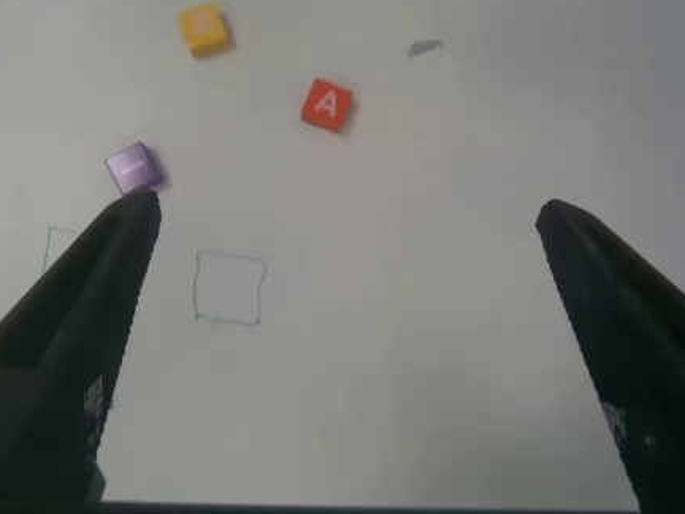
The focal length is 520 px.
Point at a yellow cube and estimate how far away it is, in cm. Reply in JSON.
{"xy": [205, 30], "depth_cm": 37.8}
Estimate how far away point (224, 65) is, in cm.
39.3
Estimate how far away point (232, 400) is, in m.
0.363
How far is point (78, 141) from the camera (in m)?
0.384
